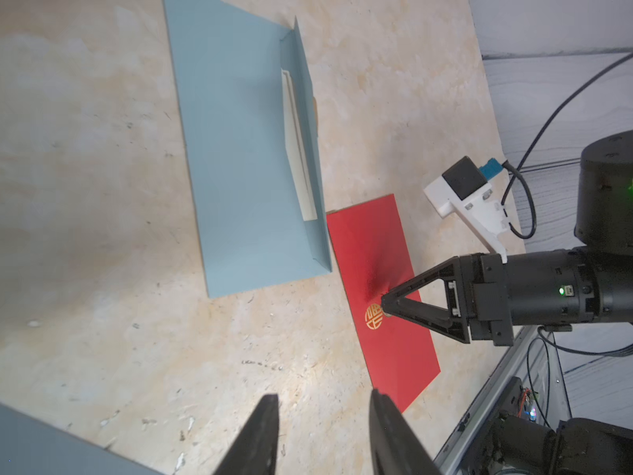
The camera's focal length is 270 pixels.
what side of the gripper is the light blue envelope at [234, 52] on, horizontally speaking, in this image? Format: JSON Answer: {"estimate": "left"}
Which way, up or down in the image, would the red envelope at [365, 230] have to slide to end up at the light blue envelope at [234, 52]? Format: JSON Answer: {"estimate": "up"}
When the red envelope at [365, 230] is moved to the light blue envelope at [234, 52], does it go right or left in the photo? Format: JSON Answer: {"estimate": "left"}
